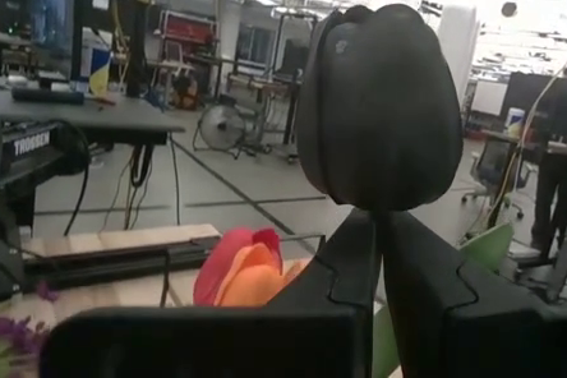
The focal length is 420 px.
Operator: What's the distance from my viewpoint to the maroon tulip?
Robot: 9.0 cm
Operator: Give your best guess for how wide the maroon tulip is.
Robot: 3.8 cm
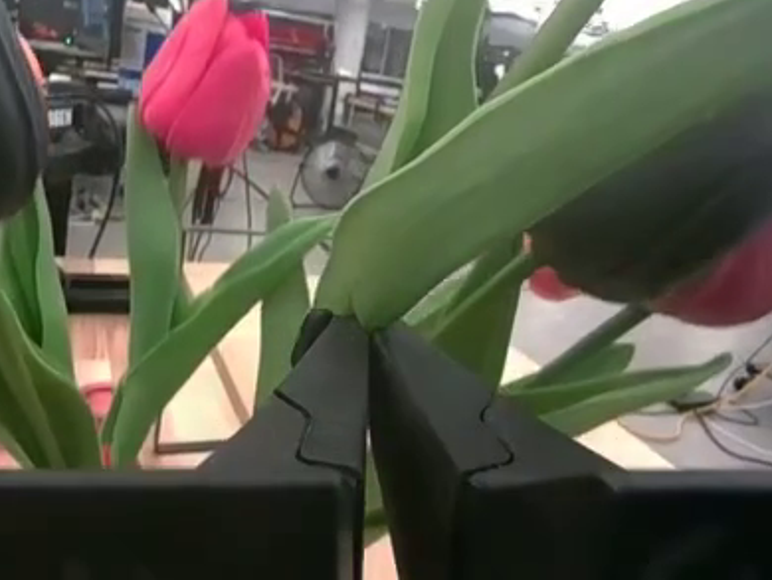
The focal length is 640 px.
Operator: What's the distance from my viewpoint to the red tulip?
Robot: 17.8 cm
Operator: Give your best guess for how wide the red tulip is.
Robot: 3.5 cm
